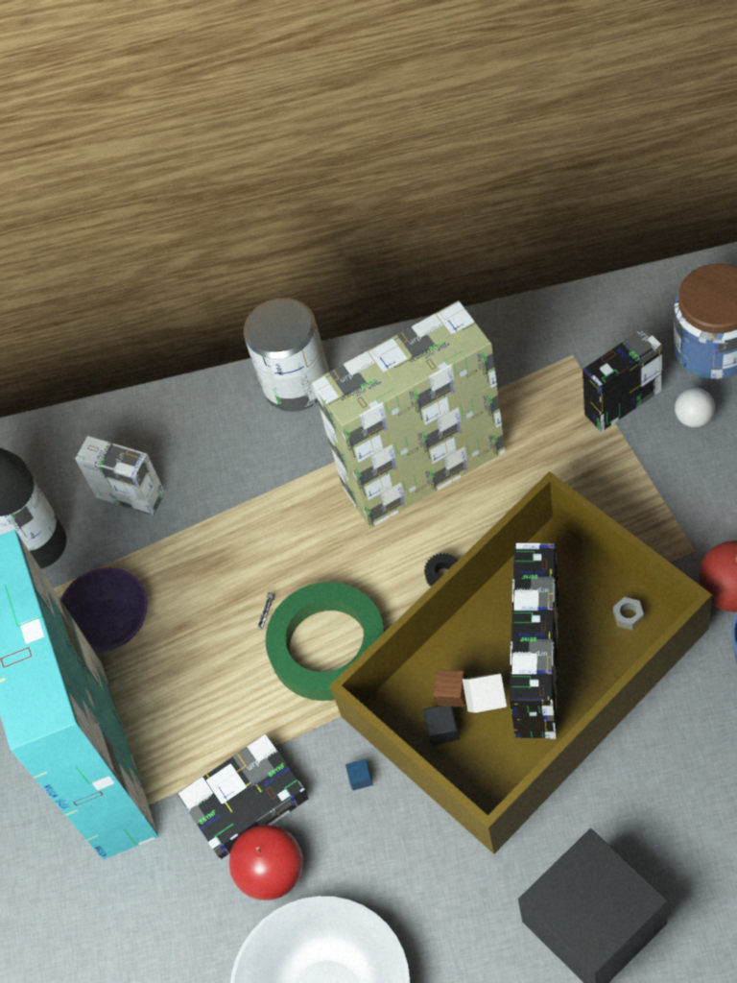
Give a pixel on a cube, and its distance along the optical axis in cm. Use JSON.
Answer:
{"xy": [440, 725], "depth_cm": 164.6}

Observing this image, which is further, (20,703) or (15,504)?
(15,504)

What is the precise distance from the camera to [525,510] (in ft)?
5.594

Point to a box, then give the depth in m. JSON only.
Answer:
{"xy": [622, 379], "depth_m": 1.755}

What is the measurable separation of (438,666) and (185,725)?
0.250 meters

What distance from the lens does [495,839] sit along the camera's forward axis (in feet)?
5.200

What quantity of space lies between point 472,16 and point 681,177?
41.6cm

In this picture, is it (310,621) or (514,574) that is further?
(310,621)

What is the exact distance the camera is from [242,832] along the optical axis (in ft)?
5.332

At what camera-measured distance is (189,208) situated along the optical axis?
202.2cm

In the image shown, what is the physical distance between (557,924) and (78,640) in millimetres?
505

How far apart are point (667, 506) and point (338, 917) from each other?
52.1cm

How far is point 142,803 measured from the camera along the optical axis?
1637 mm

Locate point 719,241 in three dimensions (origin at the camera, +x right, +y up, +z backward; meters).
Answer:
(0.449, 0.320, -2.274)

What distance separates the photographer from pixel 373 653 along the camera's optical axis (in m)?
1.642

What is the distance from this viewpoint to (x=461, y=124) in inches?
78.33

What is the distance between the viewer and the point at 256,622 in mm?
1757

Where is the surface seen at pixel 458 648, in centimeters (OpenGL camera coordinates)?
(8.7, -15.1, -171.2)

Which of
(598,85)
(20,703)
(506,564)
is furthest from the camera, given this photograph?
(598,85)
